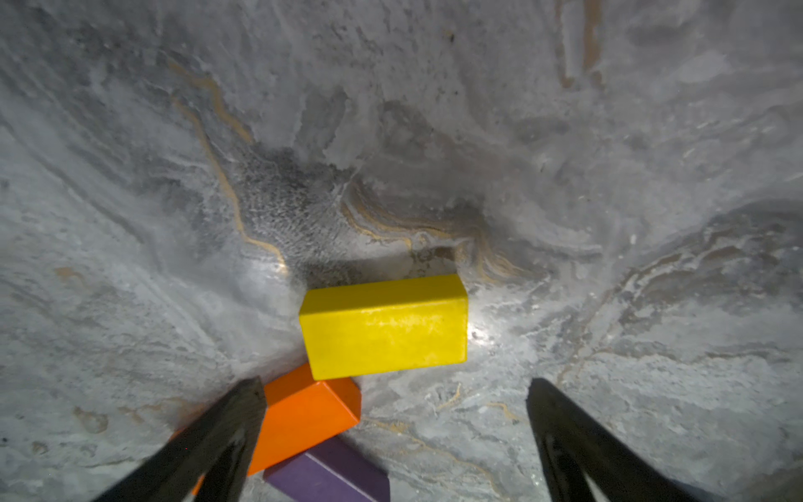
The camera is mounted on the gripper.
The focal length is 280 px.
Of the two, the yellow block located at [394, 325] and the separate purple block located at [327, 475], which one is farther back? The separate purple block.
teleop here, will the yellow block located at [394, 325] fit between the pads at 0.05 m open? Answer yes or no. Yes.
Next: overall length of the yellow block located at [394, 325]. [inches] Approx. 2.3 in.
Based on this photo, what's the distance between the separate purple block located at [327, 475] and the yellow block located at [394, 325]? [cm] Approx. 8.5 cm.
